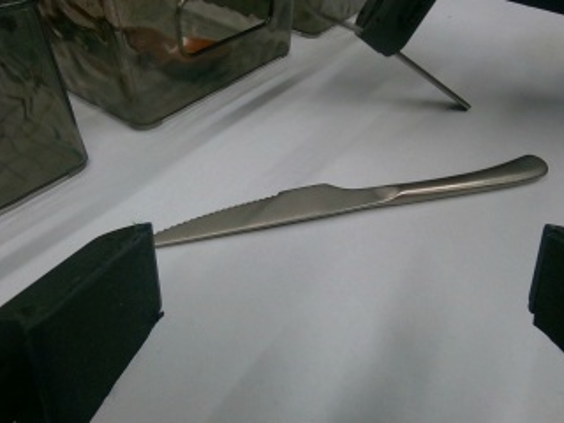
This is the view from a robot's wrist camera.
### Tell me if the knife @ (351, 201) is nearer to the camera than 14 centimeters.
no

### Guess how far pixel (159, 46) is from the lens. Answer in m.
about 0.200 meters

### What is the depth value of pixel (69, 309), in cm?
about 6.2 centimeters

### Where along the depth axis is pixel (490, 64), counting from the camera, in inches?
about 12.8 inches

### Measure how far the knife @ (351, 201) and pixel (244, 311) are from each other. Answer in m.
about 0.078 meters

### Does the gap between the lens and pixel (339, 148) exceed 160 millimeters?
yes

